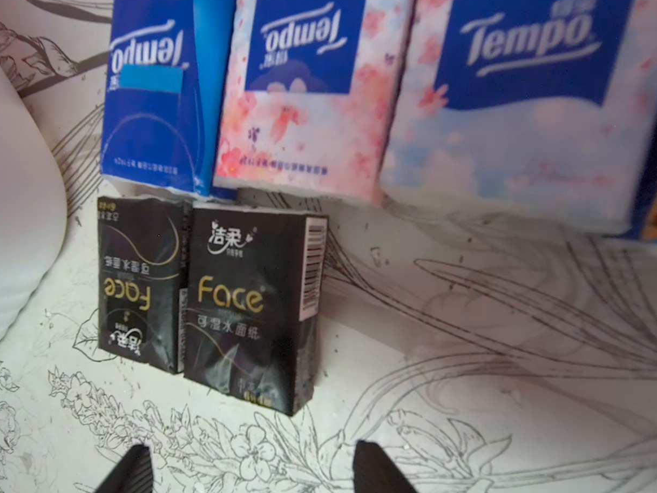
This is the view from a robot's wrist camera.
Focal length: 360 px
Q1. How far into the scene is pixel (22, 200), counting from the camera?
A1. 0.139 metres.

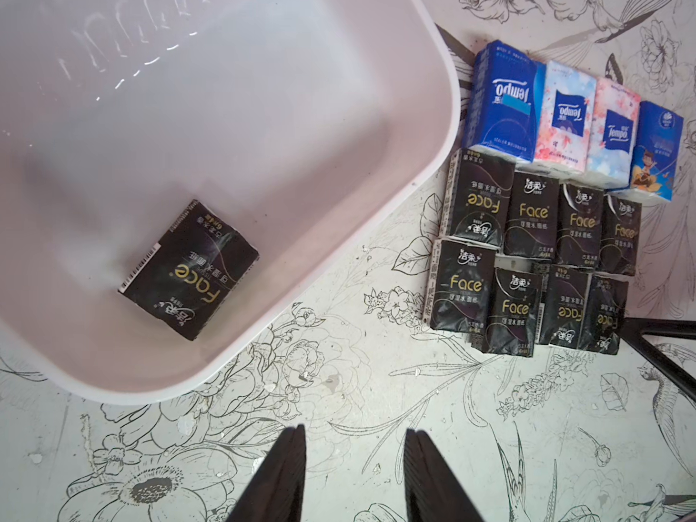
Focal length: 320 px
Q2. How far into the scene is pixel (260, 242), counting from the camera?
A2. 0.217 metres.

